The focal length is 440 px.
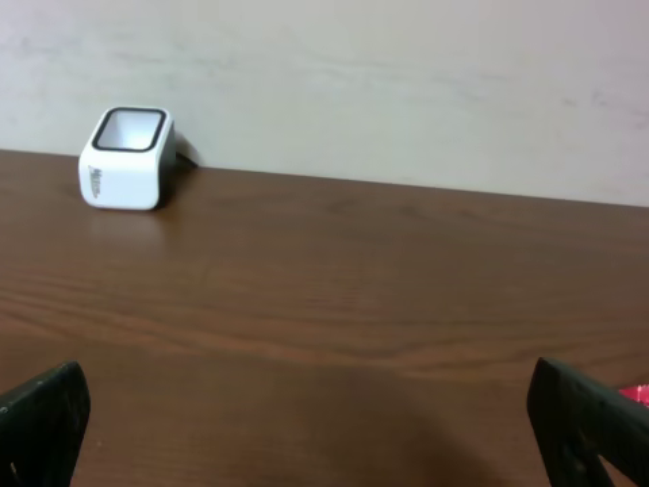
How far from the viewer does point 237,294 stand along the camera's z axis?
385 millimetres

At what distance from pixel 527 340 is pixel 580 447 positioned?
1.022ft

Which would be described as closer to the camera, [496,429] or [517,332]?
[496,429]

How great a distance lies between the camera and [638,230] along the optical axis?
567mm

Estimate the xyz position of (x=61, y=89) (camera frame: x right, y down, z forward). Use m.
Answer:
(-0.353, -0.206, 0.564)

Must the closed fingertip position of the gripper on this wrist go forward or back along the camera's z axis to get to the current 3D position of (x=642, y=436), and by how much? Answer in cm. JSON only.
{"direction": "back", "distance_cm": 2.6}

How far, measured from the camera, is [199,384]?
0.297 m

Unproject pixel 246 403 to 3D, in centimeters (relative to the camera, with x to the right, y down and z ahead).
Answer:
(-5.2, 10.6, 28.9)

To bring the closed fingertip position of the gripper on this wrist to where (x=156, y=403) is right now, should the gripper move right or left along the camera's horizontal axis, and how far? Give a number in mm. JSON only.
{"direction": "left", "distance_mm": 105}

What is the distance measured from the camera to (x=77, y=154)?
61.2 cm

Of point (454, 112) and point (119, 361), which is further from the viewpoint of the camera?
point (454, 112)

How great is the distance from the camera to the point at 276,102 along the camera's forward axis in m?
0.570

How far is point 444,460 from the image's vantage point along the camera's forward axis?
0.882 feet

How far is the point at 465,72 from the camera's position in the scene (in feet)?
1.791

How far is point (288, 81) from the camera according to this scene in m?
0.556

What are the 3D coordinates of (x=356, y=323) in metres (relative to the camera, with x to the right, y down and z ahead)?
(0.026, 0.067, 0.367)

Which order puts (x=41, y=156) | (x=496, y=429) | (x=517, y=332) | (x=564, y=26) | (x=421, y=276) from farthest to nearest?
1. (x=41, y=156)
2. (x=564, y=26)
3. (x=421, y=276)
4. (x=517, y=332)
5. (x=496, y=429)

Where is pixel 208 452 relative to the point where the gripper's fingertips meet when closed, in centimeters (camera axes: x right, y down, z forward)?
(-6.4, 8.9, 16.1)

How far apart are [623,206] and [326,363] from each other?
1.753 ft

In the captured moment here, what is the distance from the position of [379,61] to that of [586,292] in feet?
1.135

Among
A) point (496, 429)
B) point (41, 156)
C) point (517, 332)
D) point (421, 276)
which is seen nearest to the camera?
point (496, 429)

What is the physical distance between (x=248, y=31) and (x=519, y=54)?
0.329 m

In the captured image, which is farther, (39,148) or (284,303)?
(39,148)

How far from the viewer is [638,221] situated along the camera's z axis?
1.952 ft

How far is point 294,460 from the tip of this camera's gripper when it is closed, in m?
0.189

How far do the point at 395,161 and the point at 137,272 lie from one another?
371 mm

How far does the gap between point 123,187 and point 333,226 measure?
0.239m
